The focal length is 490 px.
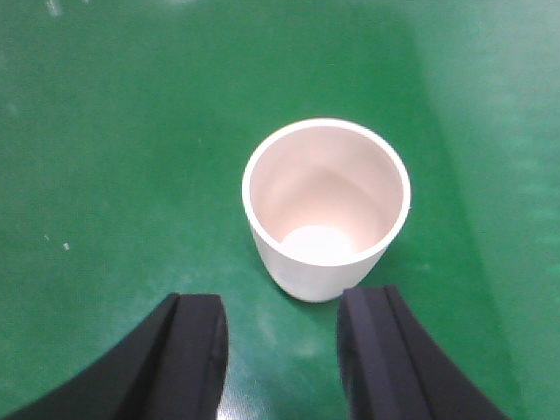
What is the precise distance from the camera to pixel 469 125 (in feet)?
1.213

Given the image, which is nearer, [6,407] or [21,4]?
[6,407]

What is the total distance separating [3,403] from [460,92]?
0.374 metres

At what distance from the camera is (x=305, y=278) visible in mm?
245

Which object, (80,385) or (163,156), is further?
(163,156)

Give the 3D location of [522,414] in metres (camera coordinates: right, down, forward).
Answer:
(0.137, 0.115, 0.282)

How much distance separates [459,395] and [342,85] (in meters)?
0.340

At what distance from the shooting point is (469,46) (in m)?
0.406

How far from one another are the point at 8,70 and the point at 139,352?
1.312ft

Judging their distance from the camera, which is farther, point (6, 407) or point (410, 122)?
point (410, 122)

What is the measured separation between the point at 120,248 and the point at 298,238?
11.9cm

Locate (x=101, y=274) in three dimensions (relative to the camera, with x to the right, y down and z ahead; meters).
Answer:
(-0.115, 0.042, 0.322)

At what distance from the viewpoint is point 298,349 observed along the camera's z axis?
0.299 meters

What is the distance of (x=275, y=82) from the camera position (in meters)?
0.393

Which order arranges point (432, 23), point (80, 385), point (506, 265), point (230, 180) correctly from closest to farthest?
point (80, 385), point (506, 265), point (230, 180), point (432, 23)

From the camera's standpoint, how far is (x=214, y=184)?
35.1 cm

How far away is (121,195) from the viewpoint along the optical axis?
0.348 meters

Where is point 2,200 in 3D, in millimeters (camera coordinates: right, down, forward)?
(-194, -7, 348)

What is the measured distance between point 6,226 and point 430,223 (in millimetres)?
288

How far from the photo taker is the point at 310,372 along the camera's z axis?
0.293 meters

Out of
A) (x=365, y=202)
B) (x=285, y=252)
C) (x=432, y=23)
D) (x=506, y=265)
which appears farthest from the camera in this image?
(x=432, y=23)

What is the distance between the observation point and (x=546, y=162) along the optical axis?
0.354 meters

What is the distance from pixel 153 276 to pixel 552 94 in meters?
0.327
